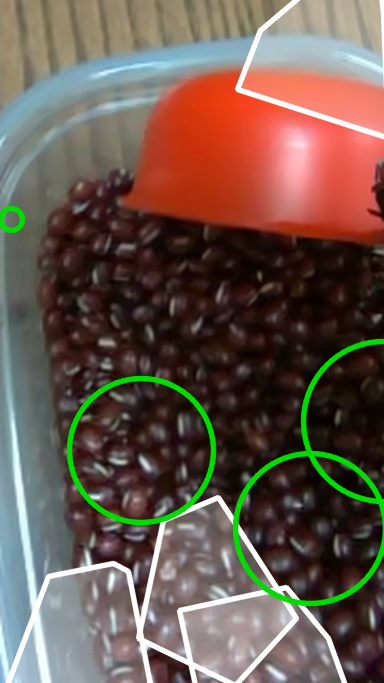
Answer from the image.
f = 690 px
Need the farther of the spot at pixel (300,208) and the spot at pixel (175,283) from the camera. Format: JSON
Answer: {"answer": "spot at pixel (175,283)"}
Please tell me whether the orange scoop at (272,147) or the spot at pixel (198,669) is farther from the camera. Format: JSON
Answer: {"answer": "spot at pixel (198,669)"}
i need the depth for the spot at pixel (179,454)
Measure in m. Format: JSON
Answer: {"answer_m": 0.180}
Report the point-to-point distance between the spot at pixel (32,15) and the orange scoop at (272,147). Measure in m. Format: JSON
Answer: {"answer_m": 0.152}
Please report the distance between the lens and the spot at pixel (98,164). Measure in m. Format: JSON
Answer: {"answer_m": 0.176}
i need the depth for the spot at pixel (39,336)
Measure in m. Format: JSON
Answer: {"answer_m": 0.178}
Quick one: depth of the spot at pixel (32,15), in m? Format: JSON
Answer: {"answer_m": 0.221}
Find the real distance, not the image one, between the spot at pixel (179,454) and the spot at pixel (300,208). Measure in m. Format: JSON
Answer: {"answer_m": 0.088}
